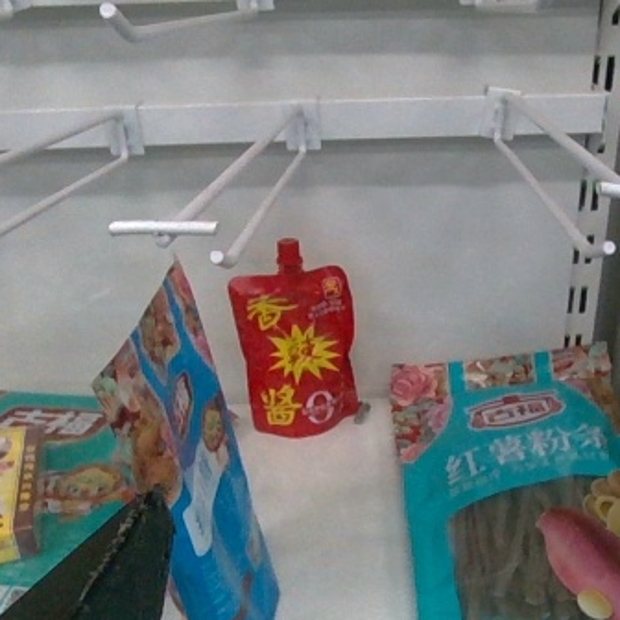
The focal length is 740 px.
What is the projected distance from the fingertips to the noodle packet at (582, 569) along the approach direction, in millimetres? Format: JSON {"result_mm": 244}
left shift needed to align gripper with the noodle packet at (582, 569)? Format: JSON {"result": false}
